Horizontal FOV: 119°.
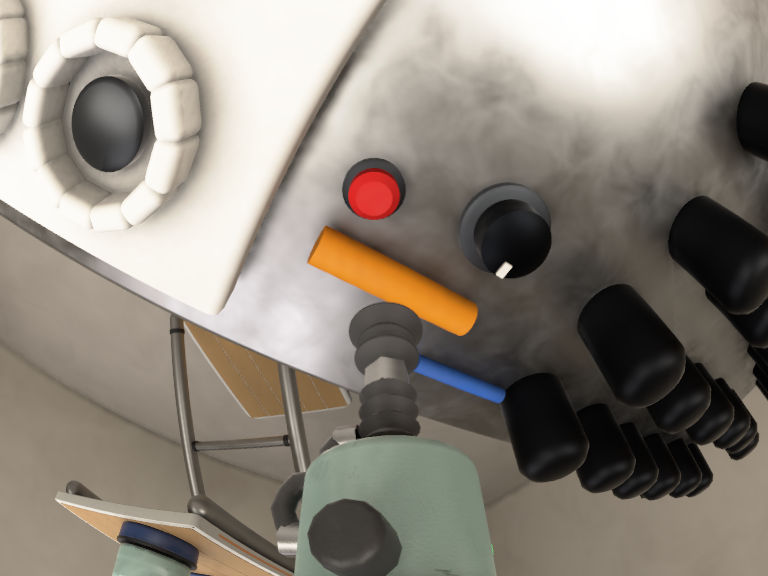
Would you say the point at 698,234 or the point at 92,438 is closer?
the point at 698,234

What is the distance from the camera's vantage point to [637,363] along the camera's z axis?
0.931ft

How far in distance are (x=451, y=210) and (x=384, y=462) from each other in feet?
0.905

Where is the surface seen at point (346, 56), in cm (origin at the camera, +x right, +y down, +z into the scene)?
(-2.4, -15.0, 20.7)

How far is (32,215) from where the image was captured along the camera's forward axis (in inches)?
9.19

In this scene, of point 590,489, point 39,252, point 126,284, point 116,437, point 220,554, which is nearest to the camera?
point 126,284

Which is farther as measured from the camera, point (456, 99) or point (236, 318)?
point (236, 318)

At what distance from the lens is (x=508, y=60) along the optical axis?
0.241 m

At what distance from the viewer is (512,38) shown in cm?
23.1

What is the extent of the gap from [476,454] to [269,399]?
131.4 cm

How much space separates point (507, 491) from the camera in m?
2.427

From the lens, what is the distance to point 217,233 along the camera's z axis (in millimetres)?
258

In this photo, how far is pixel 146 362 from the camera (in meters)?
1.584

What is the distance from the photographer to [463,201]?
1.011 feet

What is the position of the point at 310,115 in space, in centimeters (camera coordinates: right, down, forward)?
(-4.9, -11.4, 22.4)

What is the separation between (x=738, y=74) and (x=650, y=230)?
220mm

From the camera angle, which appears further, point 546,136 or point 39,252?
point 39,252

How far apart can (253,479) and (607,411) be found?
2.296 meters

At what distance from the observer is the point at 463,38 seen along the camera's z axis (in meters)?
0.232

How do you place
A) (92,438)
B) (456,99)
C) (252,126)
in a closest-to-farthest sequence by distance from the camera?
(252,126)
(456,99)
(92,438)

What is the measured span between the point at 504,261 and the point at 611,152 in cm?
15.1

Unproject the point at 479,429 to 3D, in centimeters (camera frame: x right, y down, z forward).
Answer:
(13.7, 20.3, 49.3)

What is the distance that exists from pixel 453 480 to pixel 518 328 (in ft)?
1.164
